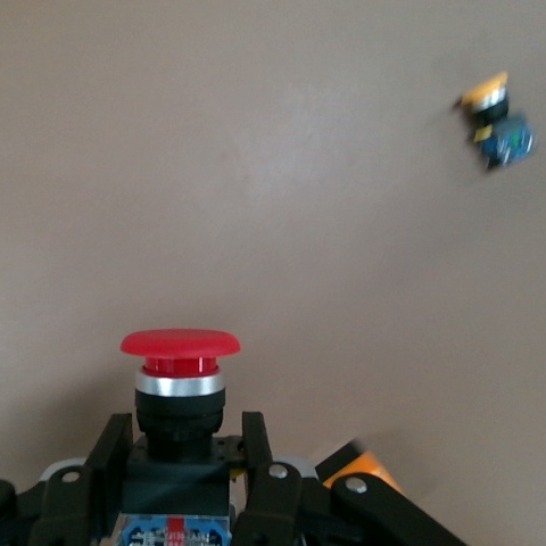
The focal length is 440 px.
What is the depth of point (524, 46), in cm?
42.7
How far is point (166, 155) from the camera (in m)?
0.425
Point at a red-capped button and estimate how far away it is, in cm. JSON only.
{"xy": [178, 352], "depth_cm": 13.5}
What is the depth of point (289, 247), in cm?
43.5
